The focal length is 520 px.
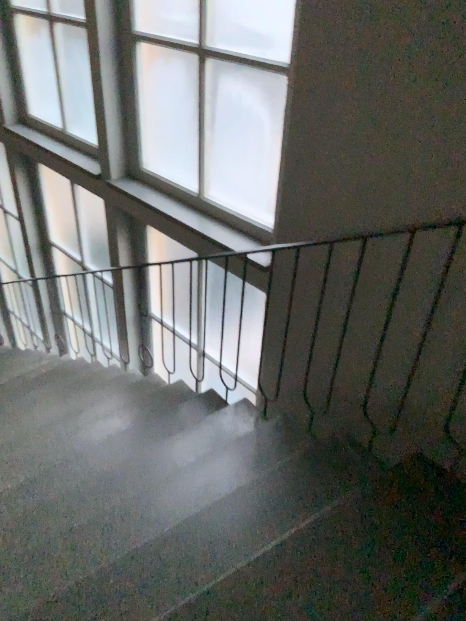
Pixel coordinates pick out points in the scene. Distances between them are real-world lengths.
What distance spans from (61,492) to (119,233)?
222 centimetres

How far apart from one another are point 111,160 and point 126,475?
222 cm

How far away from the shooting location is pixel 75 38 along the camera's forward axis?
12.4 ft

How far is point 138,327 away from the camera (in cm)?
357

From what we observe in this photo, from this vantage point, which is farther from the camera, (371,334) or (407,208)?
(371,334)

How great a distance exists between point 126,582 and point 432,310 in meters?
1.25

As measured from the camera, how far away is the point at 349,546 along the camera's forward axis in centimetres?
146

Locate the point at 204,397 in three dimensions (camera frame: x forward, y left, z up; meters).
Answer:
(2.87, 0.16, -0.52)

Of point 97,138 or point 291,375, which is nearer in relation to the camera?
point 291,375

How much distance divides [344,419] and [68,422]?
5.24 feet

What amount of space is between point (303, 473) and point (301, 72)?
5.09 feet

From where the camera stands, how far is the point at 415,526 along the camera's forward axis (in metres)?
1.51

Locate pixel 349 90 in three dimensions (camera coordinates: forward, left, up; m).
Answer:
(1.97, -0.45, 0.81)

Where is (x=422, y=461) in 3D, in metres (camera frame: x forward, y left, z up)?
(1.71, -0.63, -0.52)

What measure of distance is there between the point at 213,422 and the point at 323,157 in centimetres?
132

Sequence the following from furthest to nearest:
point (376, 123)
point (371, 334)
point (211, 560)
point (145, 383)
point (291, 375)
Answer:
point (145, 383), point (291, 375), point (371, 334), point (376, 123), point (211, 560)

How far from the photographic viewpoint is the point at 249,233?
9.80 ft

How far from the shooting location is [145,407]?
302cm

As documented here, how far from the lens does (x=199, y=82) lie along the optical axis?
9.48 ft

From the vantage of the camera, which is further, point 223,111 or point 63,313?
point 63,313

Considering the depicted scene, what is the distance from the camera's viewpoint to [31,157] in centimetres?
438

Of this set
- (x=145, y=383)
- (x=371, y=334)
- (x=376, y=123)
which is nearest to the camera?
(x=376, y=123)

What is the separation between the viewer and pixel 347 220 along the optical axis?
87.0 inches
